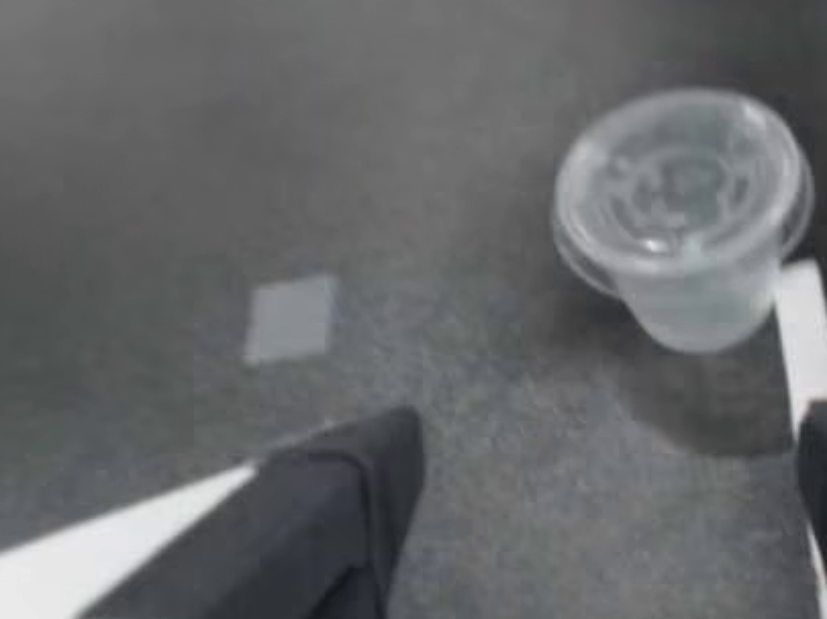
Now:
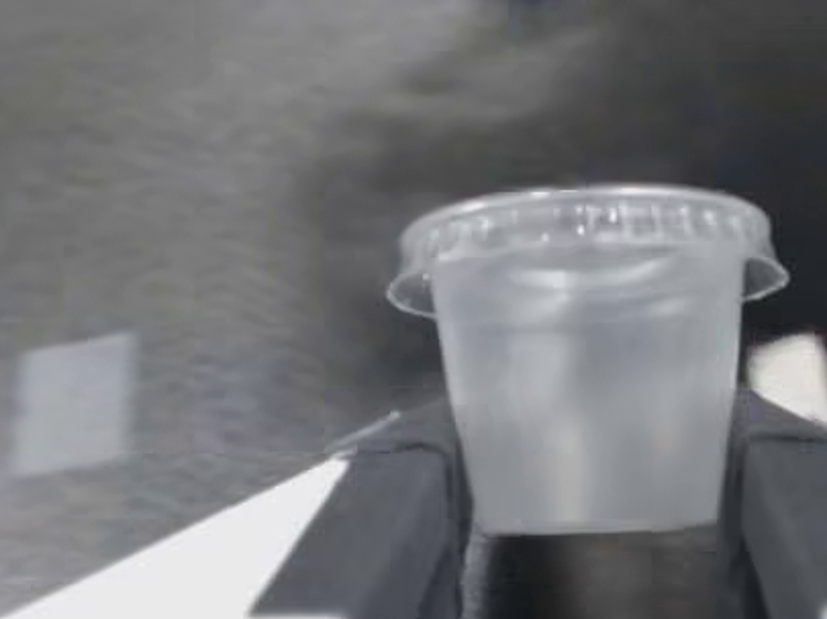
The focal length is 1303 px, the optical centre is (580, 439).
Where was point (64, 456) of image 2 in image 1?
[286, 347]
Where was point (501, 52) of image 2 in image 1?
[601, 99]
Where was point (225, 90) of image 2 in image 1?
[405, 125]
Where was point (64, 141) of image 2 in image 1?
[288, 158]
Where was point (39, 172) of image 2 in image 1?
[270, 177]
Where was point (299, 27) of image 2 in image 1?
[459, 87]
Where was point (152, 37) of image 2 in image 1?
[353, 94]
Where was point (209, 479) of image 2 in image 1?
[391, 357]
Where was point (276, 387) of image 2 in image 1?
[440, 301]
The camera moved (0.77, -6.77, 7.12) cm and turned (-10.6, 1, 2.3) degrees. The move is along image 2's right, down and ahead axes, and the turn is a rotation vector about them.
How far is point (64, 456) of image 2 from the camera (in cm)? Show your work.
In image 1: (286, 347)
Lens distortion: small
Corrected for the turn = (286, 347) rotated by (10.6, -1, -2.3) degrees = (244, 111)
Disparity in y = 111 − 456 = -345 px
Pixels from centre = 111 − 439 = -328 px
Depth = (focal length × move down − pixels from centre × move ahead) ÷ disparity = (1303 × (-6.77) − (-328) × 7.12) ÷ (-345) = (-8821.31 − (-2335.36)) ÷ (-345) = -6485.95 ÷ (-345) = 18.8 cm
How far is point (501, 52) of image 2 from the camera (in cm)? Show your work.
In image 1: (601, 99)
Lens distortion: small
Corrected for the turn = (601, 99) rotated by (10.6, -1, -2.3) degrees = (559, -175)
Disparity in y = -175 − 52 = -227 px
Pixels from centre = -175 − 439 = -614 px
Depth = (focal length × move down − pixels from centre × move ahead) ÷ disparity = (1303 × (-6.77) − (-614) × 7.12) ÷ (-227) = (-8821.31 − (-4371.68)) ÷ (-227) = -4449.63 ÷ (-227) = 19.6 cm
